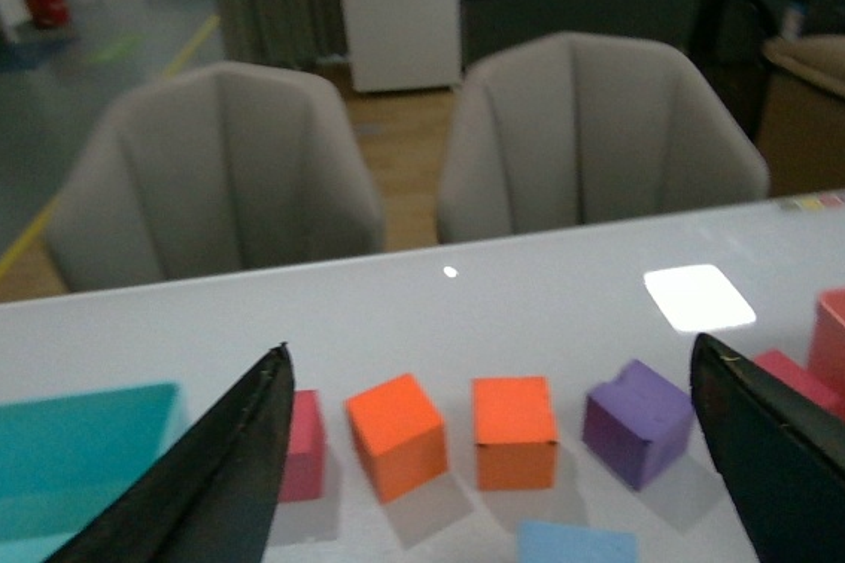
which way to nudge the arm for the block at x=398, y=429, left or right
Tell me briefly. Measured against the claw, the block at x=398, y=429 lies left.
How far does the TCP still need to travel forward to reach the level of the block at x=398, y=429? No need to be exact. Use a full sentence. The block at x=398, y=429 lies ahead of the gripper tips, along the gripper axis, by 222 millimetres.
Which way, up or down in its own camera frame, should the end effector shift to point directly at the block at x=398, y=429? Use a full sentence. To line up on the block at x=398, y=429, the camera view shows the gripper should go down.
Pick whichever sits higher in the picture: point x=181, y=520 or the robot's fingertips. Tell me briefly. The robot's fingertips are higher in the picture.
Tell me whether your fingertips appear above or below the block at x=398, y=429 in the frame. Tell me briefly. The fingertips appear above the block at x=398, y=429 in the frame.
